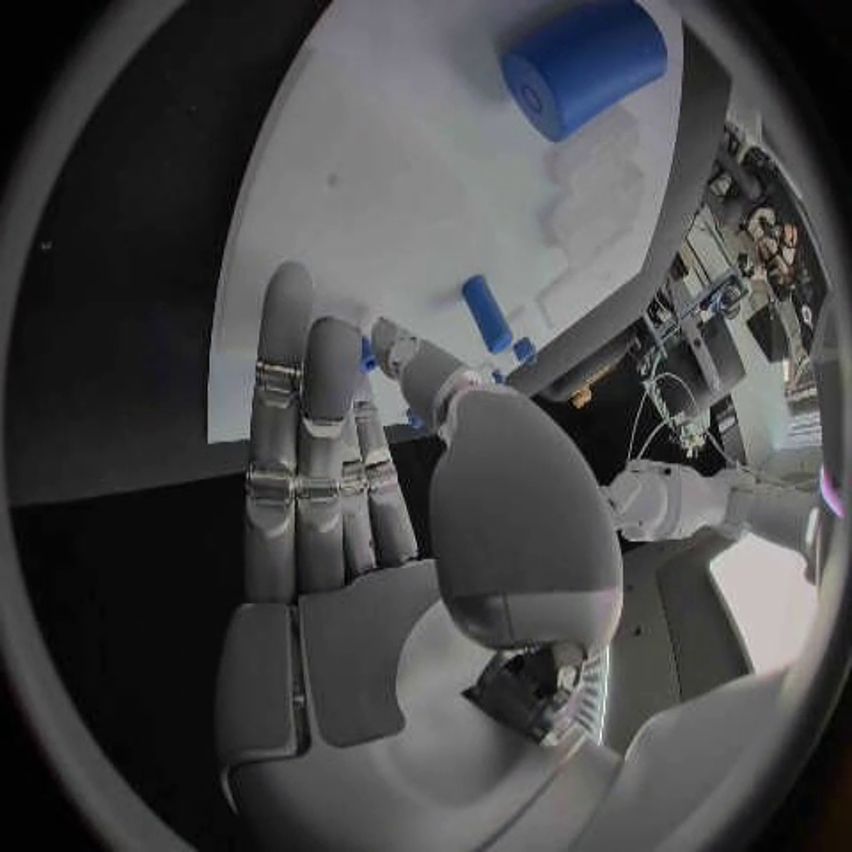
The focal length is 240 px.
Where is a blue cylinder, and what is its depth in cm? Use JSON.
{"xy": [478, 293], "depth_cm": 12.9}
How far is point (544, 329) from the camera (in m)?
0.27
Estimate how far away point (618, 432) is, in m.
2.32
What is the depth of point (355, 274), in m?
0.10
